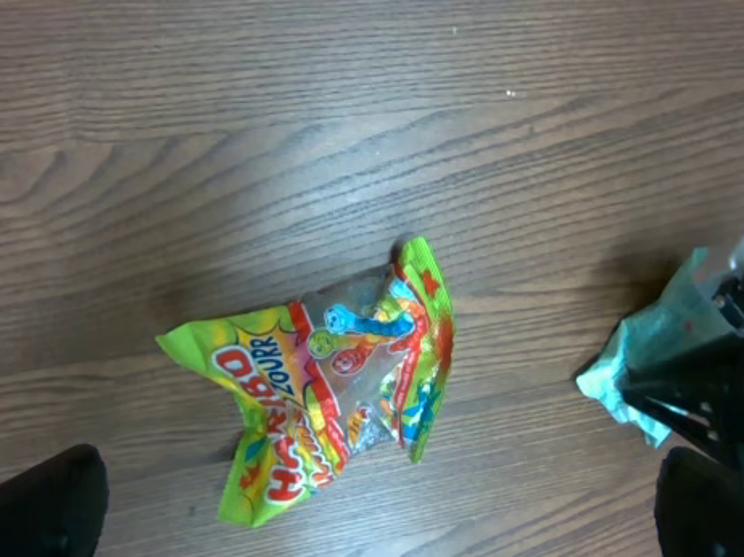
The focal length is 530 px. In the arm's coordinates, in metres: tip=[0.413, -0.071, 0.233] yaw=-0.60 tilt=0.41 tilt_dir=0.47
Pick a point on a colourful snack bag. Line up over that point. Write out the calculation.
Colourful snack bag: at (330, 363)
Where the gripper would land: (300, 315)
Offset right in the picture: about 0.016 m
Offset up in the picture: about -0.024 m
Picture right, in the arm's axes = (cos(yaw), sin(yaw)) = (cos(-0.60), sin(-0.60)) = (0.825, -0.565)
Picture up, in the arm's axes = (-sin(yaw), cos(yaw)) = (0.565, 0.825)
Move = offset right * picture right + offset up * picture up = 0.016 * (0.825, -0.565) + (-0.024) * (0.565, 0.825) = (0.000, -0.029) m
Goal = tip + move = (0.413, -0.071) + (0.000, -0.029) = (0.413, -0.100) m
Length of the move = sqrt(0.000^2 + (-0.029)^2) = 0.029 m
Lined up to begin with (within 0.02 m)? 0.029 >= 0.02, so no
